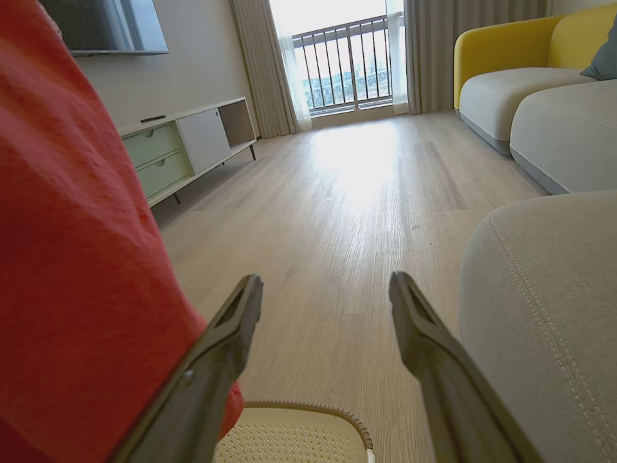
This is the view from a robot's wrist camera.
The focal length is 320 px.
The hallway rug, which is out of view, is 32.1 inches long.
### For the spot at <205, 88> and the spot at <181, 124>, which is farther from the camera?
The spot at <205, 88>.

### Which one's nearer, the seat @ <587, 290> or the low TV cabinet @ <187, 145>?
The seat.

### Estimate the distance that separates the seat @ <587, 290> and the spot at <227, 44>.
Approx. 3.49 m.

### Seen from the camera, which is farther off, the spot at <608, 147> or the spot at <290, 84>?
The spot at <290, 84>.

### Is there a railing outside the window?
Yes, there is a dark railing outside the window.

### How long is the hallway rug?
32.1 inches

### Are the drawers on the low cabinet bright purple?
No, the drawers on the low cabinet are pale green.

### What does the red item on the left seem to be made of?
It seems to be made of fabric.

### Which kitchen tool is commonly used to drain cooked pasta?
A colander

